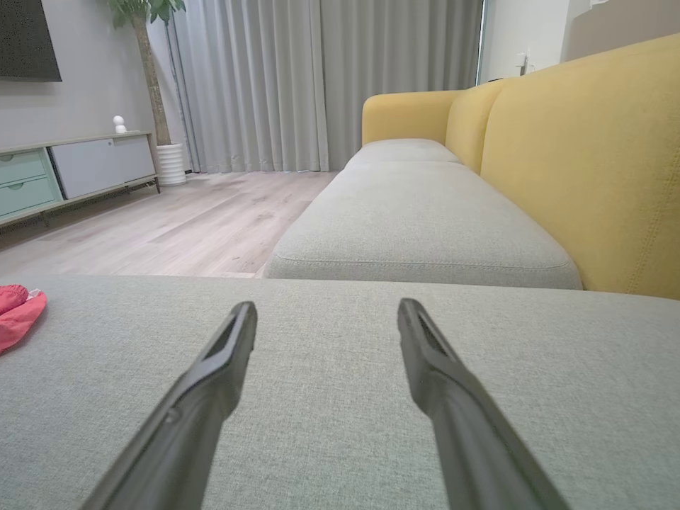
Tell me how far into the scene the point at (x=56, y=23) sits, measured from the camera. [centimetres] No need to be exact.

234 centimetres

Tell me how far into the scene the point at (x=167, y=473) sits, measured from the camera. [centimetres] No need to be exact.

6 centimetres

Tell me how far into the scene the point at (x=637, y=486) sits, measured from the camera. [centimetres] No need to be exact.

18 centimetres

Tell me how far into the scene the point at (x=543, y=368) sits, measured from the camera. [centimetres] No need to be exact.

27 centimetres

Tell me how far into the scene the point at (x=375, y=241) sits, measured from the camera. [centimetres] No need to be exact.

65 centimetres

